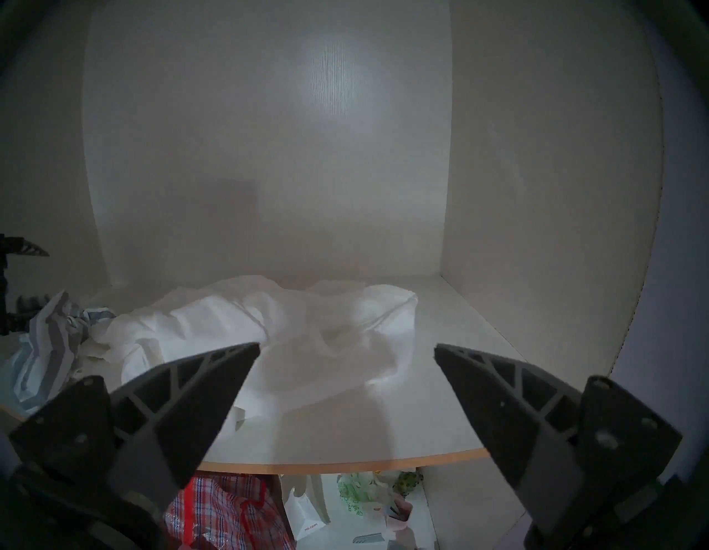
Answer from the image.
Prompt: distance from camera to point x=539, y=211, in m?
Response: 0.348 m.

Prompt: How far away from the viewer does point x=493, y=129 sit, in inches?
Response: 17.4 in.

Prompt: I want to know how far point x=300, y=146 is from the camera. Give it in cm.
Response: 60.7 cm.

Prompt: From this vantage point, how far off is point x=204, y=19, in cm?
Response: 48.5 cm.

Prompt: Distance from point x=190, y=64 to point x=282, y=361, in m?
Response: 0.687 m.

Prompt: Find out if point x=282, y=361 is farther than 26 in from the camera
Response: No.

